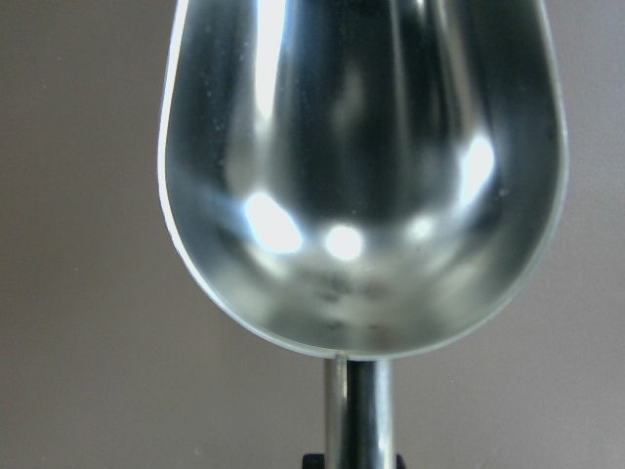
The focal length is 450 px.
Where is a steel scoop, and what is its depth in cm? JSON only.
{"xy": [363, 151], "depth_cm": 15.0}
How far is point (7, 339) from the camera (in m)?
0.273
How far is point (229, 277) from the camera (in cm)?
14.7
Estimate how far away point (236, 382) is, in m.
0.287
